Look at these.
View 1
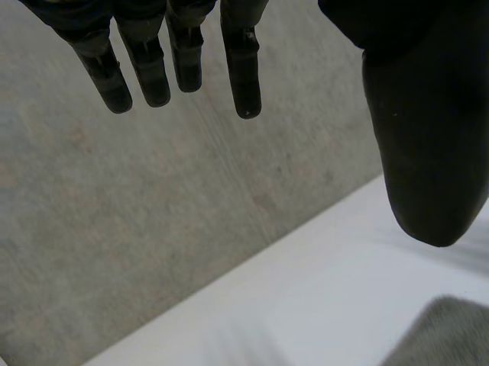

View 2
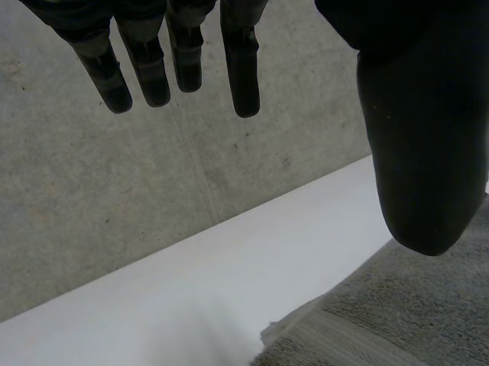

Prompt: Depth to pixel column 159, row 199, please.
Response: 627 millimetres

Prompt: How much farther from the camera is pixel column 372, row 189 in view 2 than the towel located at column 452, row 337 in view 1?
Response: 280 millimetres

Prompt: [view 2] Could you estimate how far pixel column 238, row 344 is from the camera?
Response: 288 millimetres

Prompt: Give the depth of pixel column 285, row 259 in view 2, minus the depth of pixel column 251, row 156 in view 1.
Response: -270 millimetres

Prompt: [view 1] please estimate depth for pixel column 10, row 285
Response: 567 millimetres

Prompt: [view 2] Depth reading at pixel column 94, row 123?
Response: 568 millimetres

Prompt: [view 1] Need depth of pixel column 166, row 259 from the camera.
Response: 650 millimetres

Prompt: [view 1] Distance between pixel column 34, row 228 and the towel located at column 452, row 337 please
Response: 677 millimetres

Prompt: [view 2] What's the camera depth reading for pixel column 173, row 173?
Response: 634 millimetres

